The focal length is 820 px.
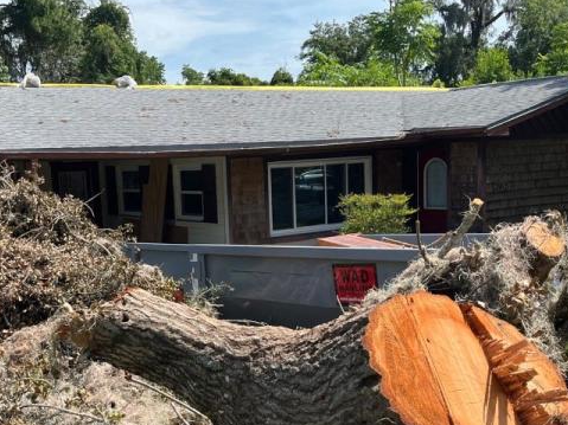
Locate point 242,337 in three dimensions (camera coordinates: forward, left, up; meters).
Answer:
(3.84, 0.20, -0.60)

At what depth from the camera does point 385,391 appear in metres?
3.18

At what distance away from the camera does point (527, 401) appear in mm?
3519

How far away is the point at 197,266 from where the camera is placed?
8.72 m

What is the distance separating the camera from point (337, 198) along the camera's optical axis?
17.2 metres

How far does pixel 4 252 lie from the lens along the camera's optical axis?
834 cm

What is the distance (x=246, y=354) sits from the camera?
3749 mm

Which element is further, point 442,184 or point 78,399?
point 442,184

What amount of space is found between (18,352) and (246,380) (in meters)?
3.94

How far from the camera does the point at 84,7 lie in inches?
1811

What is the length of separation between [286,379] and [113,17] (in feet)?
156

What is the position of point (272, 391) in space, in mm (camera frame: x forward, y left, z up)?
(3597, 53, -797)

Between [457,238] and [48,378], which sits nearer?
[457,238]

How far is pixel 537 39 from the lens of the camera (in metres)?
49.4

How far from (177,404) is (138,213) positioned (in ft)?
42.7

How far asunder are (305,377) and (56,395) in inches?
119

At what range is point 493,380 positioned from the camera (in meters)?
3.54

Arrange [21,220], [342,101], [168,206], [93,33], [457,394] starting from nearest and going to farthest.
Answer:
1. [457,394]
2. [21,220]
3. [168,206]
4. [342,101]
5. [93,33]

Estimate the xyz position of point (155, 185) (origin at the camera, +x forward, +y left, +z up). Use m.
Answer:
(16.30, 2.55, 0.53)

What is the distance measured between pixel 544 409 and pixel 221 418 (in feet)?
4.72

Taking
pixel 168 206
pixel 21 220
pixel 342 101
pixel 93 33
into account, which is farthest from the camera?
pixel 93 33

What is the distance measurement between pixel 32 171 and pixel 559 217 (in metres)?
7.01

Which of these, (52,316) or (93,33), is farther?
(93,33)
